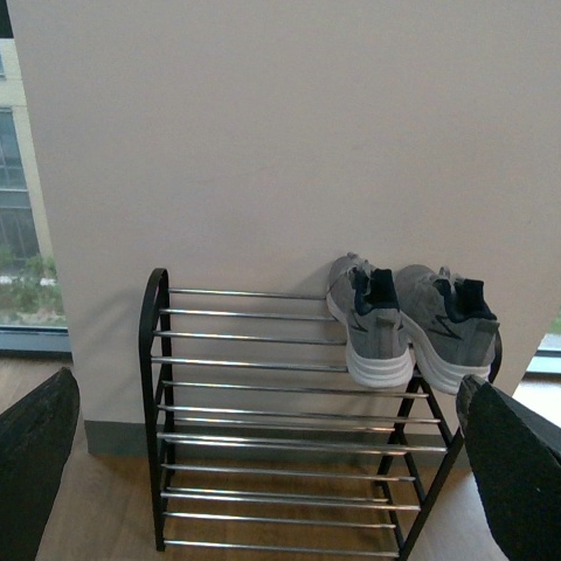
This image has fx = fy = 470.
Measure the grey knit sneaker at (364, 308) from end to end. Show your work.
Physical span ≈ 20.6 cm
Opposite edges: (350, 253), (384, 387)
Span in the image = √((384 − 350)² + (387 − 253)²) = 138 px
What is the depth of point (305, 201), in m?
0.689
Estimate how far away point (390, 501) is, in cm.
95.0
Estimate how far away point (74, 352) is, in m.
0.869
